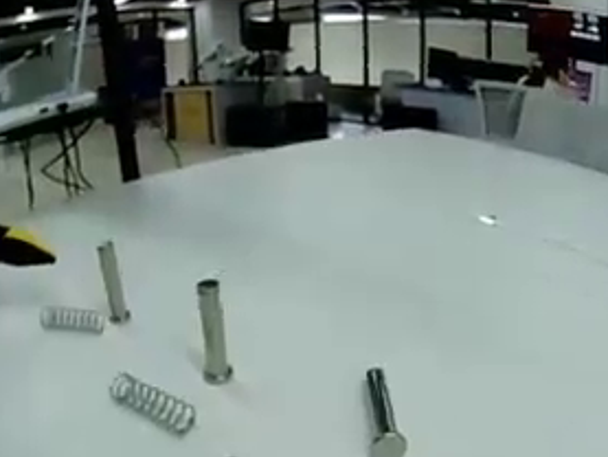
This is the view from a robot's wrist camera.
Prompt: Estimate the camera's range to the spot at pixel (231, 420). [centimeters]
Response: 21.0 cm

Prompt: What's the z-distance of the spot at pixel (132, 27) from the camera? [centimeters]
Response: 541.1 cm

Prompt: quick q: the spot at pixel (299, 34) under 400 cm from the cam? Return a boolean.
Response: false

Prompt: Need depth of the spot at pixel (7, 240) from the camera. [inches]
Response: 12.0 in

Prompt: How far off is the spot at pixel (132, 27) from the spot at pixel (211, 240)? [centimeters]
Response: 600.8 cm

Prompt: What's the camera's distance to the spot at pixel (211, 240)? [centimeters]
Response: 45.2 cm

